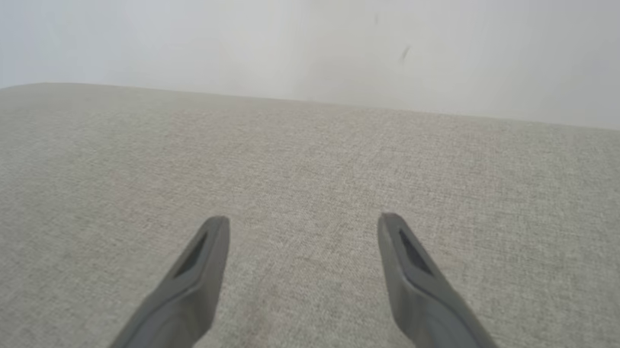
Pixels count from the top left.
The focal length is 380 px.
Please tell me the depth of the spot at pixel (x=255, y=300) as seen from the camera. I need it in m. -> Approximately 0.125 m.
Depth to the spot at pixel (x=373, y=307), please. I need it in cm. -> Approximately 11.8 cm.
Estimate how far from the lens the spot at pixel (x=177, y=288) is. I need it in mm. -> Approximately 79 mm.
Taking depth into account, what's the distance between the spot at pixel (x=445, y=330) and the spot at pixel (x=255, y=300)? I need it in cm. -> Approximately 7.2 cm.
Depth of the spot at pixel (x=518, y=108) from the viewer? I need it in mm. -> Approximately 383 mm.
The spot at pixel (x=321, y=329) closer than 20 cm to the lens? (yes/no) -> Yes.
